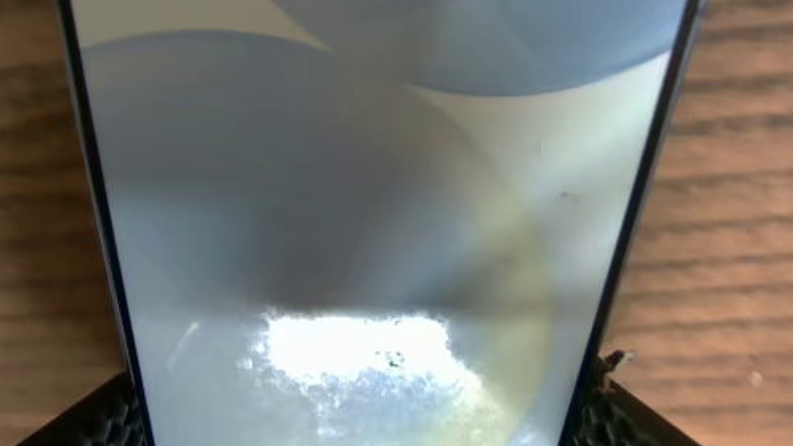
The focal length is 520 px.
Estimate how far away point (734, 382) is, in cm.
10.1
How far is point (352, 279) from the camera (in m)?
0.08
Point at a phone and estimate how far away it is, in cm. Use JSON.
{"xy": [376, 95], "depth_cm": 6.6}
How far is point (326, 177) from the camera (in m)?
0.07
